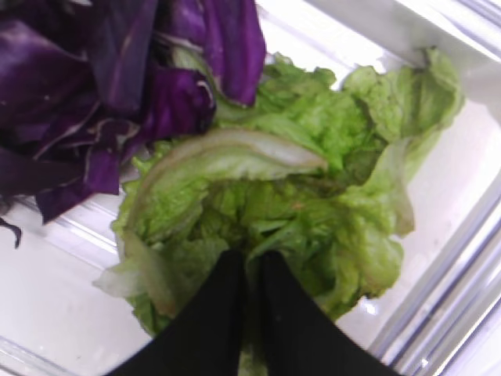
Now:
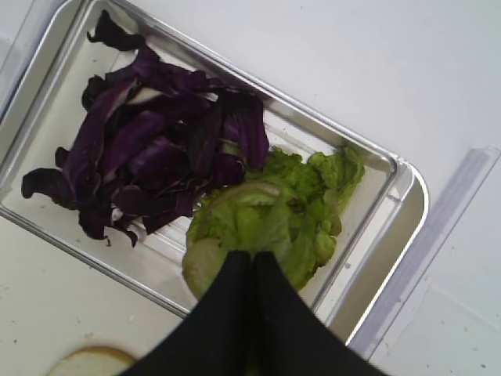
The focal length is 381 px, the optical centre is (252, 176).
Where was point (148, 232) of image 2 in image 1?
[45, 218]
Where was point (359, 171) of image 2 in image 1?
[458, 102]
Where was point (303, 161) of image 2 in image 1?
[335, 85]
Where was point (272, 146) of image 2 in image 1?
[272, 54]
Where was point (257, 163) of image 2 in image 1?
[243, 88]
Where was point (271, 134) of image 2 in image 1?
[271, 27]
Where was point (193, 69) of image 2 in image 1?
out of view
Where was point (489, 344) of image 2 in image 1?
out of view
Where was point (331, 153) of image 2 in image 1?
[390, 67]
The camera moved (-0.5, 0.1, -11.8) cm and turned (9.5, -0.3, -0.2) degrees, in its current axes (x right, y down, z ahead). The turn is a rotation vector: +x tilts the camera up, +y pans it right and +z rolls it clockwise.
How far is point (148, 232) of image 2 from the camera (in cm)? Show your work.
Same point in image 1: (45, 218)
Lens distortion: small
With the camera's turn undone = (45, 218) rotated by (-9.5, 0.3, 0.2) degrees = (41, 283)
Disparity in x = 41 − 148 = -107 px
Pixels from centre = 41 − 252 = -211 px
Depth = (focal length × move right − pixels from centre × move ahead) ÷ disparity = (381 × (-0.5) − (-211) × (-11.8)) ÷ (-107) = (-190.5 − 2489.8) ÷ (-107) = -2680.3 ÷ (-107) = 25.0 cm
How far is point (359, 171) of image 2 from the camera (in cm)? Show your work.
Same point in image 1: (458, 102)
Lens distortion: small
With the camera's turn undone = (458, 102) rotated by (-9.5, 0.3, 0.2) degrees = (457, 167)
Disparity in x = 457 − 359 = 98 px
Pixels from centre = 457 − 252 = 205 px
Depth = (focal length × move right − pixels from centre × move ahead) ÷ disparity = (381 × (-0.5) − 205 × (-11.8)) ÷ 98 = (-190.5 − (-2419)) ÷ 98 = 2228.5 ÷ 98 = 22.7 cm
